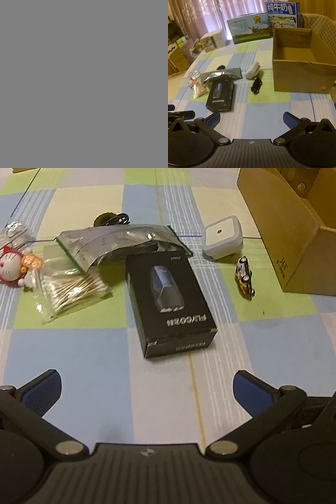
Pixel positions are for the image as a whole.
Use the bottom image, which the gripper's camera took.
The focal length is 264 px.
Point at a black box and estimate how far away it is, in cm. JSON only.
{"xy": [172, 302], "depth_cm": 28.6}
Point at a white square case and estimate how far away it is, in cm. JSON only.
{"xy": [221, 238], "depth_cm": 36.8}
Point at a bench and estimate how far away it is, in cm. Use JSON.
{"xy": [84, 358], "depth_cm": 28.8}
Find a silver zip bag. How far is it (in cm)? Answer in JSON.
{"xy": [120, 246], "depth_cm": 31.4}
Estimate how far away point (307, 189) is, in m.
0.53
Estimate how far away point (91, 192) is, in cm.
49.0
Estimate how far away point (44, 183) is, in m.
0.51
